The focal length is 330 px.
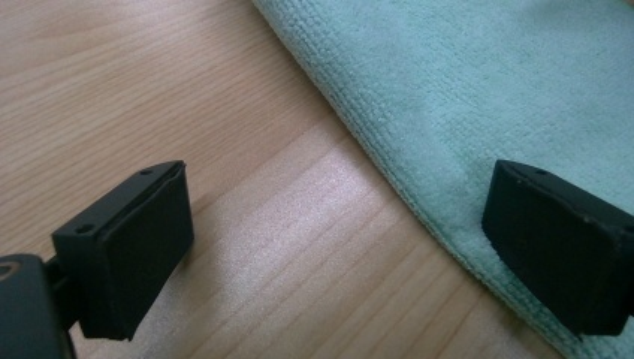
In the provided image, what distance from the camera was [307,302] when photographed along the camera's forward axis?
0.09 metres

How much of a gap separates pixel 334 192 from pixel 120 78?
0.305 feet

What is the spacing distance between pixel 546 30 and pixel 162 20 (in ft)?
0.50

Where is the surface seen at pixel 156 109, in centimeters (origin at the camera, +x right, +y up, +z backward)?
(-5.8, 2.5, -11.7)

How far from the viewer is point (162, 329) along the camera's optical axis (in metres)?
0.09

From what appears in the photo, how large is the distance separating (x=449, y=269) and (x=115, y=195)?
8.9 centimetres

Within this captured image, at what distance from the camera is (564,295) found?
6.6 cm

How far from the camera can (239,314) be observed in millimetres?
90

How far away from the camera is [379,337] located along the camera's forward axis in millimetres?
88

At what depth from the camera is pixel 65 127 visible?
4.48 inches

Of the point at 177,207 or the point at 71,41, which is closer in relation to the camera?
the point at 177,207

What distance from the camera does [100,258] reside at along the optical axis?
0.186 feet

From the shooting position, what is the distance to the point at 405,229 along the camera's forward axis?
0.329ft

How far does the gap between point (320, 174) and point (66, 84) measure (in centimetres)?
10.3

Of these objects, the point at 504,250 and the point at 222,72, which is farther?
the point at 222,72

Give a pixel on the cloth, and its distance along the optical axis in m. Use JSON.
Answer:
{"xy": [479, 90], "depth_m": 0.105}

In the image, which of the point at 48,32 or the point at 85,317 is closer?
the point at 85,317

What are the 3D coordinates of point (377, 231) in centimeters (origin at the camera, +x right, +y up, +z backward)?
(1.9, -1.6, -10.0)
